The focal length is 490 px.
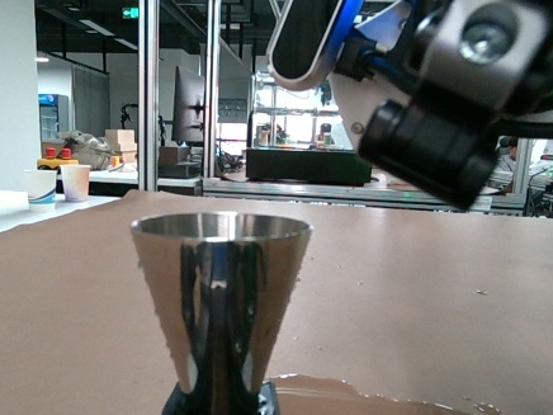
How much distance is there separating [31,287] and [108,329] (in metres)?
0.146

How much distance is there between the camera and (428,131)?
16.5 centimetres

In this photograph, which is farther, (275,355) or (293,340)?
(293,340)

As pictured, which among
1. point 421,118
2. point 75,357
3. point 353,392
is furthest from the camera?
point 75,357

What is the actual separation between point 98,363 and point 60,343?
1.94 inches

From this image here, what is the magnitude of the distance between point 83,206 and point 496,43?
1.064m

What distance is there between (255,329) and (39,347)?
301 millimetres

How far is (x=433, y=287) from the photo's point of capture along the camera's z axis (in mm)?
560

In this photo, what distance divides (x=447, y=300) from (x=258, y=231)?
43.8 cm

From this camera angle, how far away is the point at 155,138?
4.227 ft

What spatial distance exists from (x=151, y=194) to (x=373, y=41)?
111.8 centimetres

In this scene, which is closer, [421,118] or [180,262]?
[180,262]

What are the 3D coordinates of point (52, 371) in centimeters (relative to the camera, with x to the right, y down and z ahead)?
(-14.8, 10.8, 31.0)

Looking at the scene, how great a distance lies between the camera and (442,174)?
164mm

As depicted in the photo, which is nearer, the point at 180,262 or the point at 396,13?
the point at 180,262

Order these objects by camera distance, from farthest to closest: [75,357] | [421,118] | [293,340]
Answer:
1. [293,340]
2. [75,357]
3. [421,118]

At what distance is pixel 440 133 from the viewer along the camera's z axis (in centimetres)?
16.4

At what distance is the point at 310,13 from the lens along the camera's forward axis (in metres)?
0.209

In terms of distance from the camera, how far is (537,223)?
3.592 ft

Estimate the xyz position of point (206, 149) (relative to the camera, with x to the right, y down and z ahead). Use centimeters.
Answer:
(-27.1, -22.0, 188.8)

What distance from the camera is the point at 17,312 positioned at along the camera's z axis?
0.409 m

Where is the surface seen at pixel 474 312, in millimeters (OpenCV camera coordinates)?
(193, 103, 480)

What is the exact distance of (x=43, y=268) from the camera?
1.807ft
